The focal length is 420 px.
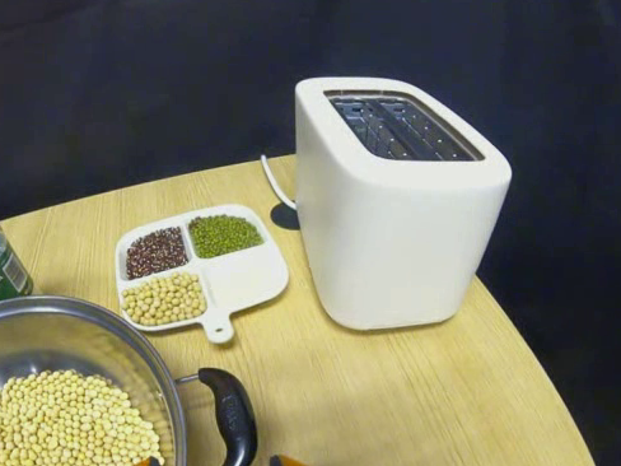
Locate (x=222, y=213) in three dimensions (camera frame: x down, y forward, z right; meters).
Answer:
(-0.024, 0.421, -0.092)

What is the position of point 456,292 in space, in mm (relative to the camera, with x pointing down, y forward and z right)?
(45, 283, 108)

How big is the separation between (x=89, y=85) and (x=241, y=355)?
1.367 ft

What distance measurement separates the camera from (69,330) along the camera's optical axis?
0.767ft

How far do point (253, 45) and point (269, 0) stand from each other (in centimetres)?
7.1

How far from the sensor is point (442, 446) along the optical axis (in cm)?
22.1

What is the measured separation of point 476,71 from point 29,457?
0.736 meters

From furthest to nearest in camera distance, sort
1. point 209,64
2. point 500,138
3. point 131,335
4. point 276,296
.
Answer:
point 500,138
point 209,64
point 276,296
point 131,335

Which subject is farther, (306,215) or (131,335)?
(306,215)

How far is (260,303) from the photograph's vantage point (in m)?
0.323

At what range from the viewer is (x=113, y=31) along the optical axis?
397mm

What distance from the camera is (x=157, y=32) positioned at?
0.412 meters

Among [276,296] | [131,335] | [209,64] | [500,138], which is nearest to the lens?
[131,335]

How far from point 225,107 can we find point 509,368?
1.512 feet

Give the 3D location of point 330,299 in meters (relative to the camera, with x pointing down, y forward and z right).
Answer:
(0.054, 0.291, 0.015)

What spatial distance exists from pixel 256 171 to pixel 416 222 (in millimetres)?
340

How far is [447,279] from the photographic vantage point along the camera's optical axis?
27.0 centimetres

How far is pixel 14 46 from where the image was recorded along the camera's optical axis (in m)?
0.362

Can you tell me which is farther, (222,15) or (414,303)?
(222,15)

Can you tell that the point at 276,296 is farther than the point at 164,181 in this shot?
No

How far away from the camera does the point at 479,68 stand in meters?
0.549

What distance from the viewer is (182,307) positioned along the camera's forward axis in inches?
11.62

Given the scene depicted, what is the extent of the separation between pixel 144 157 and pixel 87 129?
3.63 inches
